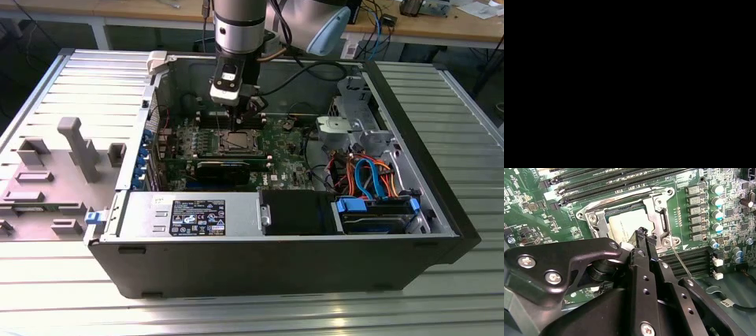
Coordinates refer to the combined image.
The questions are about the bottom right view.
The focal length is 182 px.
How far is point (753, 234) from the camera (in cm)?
20.1
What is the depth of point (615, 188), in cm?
17.5
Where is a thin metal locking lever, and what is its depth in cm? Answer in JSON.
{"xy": [680, 260], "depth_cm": 19.0}
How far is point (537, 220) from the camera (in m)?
0.192
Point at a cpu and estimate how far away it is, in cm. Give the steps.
Pixel: (627, 224)
Endpoints: (608, 232), (648, 220)
Apparent size = √((648 − 608)² + (232 − 220)²) = 42 px
Actual size ≈ 4.4 cm
Distance from the camera = focal length × actual size / apparent size = 182 × 4.4 / 42 = 19.1 cm
